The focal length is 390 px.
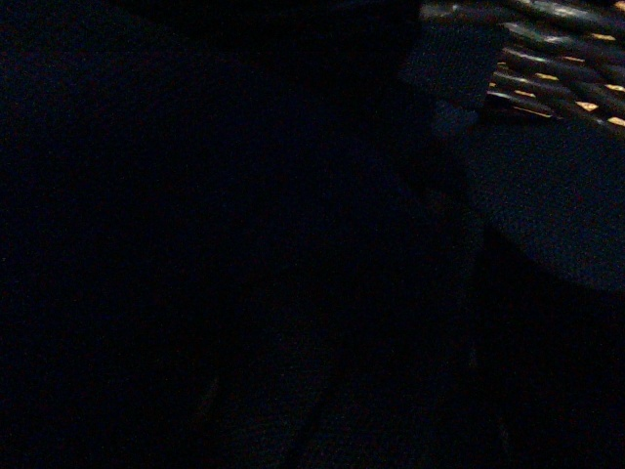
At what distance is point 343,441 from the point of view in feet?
0.202

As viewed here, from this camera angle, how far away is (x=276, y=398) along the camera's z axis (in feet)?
0.212

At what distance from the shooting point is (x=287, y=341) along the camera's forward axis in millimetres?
68

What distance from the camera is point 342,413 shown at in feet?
0.209

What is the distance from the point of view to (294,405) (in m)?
0.064

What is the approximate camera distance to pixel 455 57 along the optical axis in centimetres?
9.4

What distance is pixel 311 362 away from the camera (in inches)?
2.64
